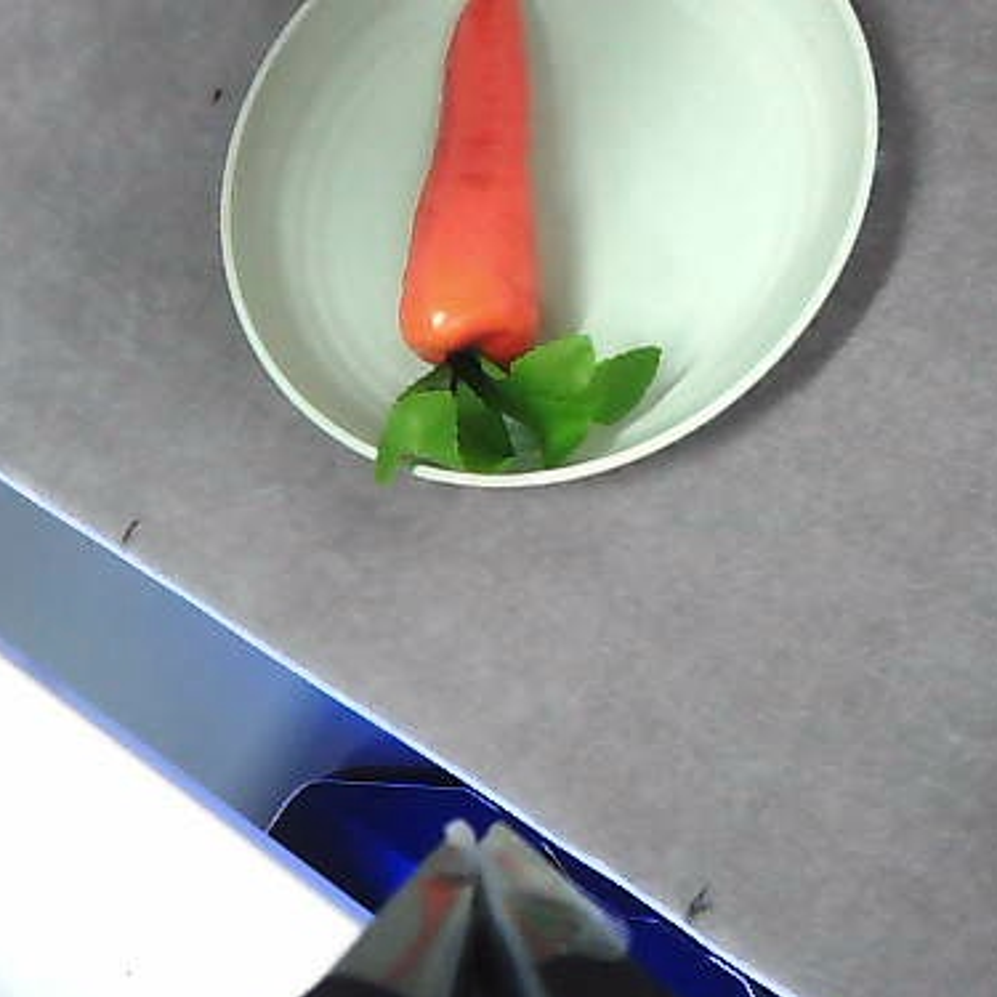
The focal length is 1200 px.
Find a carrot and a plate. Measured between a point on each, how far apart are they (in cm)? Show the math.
Carrot: pixel (469, 291), depth ≈ 34.0 cm
Plate: pixel (705, 126), depth ≈ 37.1 cm
Gap across the image ≈ 9.4 cm
Depth gap = 37.1 − 34.0 = 3.1 cm
Distance = √(gap across the image² + depth gap²) = √(9.4² + 3.1²) = 9.9 cm
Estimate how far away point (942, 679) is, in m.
0.325
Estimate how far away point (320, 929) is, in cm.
36.0
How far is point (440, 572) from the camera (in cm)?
37.2
